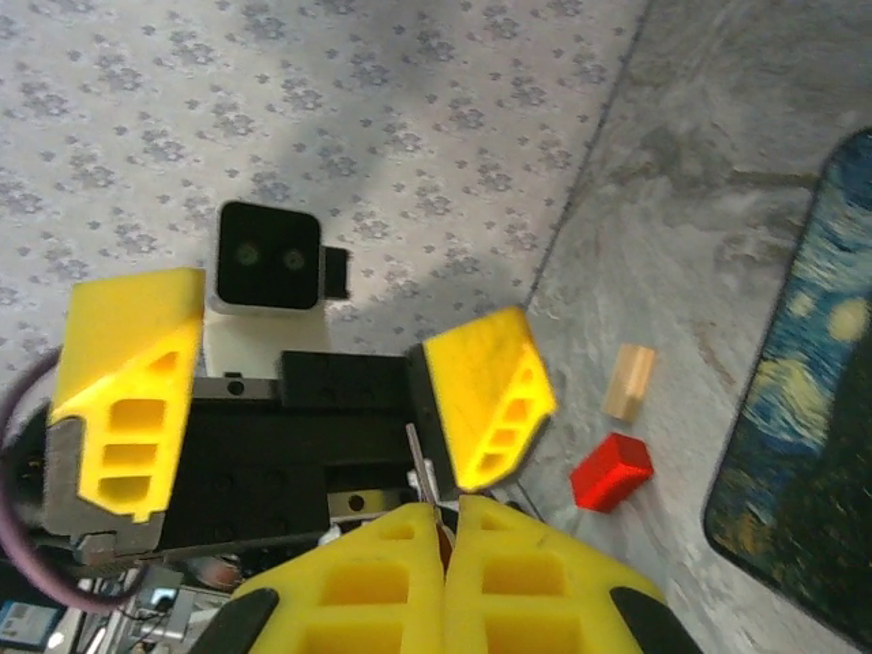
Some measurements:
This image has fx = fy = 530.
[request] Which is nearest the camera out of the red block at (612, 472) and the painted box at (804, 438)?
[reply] the painted box
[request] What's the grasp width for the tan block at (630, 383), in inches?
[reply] 1.2 inches
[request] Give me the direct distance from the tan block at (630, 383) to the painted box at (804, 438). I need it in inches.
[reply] 8.9 inches
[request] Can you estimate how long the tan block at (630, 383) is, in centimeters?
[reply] 6.0 centimeters
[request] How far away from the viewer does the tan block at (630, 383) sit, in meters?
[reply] 0.416 meters
